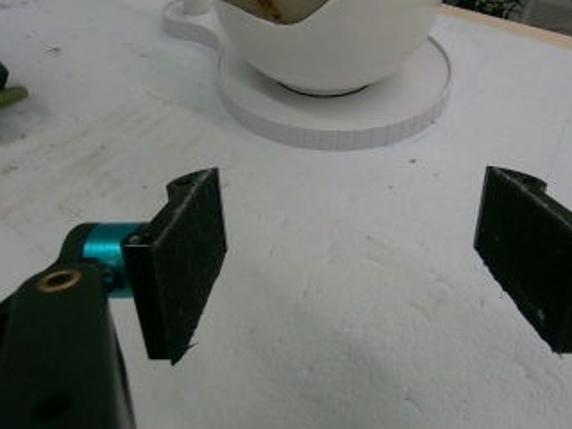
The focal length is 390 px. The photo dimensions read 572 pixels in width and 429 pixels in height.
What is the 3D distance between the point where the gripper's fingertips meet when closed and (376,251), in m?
0.073

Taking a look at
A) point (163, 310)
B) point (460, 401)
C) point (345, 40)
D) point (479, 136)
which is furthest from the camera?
point (479, 136)

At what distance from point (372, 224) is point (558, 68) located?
0.221 m

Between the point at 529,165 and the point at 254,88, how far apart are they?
17.3 cm

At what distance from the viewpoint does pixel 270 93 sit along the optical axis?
0.246 meters

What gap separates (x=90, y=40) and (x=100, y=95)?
0.303 ft

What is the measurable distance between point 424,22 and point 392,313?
0.495 feet

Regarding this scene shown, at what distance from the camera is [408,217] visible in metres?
0.192

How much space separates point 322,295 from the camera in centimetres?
16.6

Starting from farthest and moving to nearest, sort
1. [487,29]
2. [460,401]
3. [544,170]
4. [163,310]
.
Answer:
[487,29] > [544,170] > [460,401] > [163,310]

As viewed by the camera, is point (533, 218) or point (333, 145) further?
point (333, 145)

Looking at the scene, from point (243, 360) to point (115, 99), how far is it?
210mm

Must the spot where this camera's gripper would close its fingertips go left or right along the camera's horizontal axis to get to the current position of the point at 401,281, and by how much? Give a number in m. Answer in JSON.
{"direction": "right", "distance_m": 0.033}

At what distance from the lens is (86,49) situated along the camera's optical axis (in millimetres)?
328

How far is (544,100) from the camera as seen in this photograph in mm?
252

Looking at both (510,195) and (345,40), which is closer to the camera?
(510,195)

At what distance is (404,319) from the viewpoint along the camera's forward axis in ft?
0.513

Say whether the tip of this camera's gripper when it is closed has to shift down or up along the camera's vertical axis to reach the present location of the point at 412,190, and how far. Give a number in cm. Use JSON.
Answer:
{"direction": "up", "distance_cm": 2.2}

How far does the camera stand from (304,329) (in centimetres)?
15.7

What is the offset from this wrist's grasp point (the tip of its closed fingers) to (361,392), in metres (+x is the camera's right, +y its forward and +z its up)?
(0.009, 0.028, -0.056)

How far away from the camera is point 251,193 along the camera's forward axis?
209 millimetres

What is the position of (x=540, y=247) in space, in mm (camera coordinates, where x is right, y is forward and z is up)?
(56, 81, -7)

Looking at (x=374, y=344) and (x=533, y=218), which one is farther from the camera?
(x=374, y=344)

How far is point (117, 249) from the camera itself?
0.281ft

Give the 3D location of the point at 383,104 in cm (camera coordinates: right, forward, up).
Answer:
(6.0, 23.4, 6.8)

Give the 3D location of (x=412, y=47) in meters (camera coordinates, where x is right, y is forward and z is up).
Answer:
(0.070, 0.208, 0.092)

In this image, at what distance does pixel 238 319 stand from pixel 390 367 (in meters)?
0.063
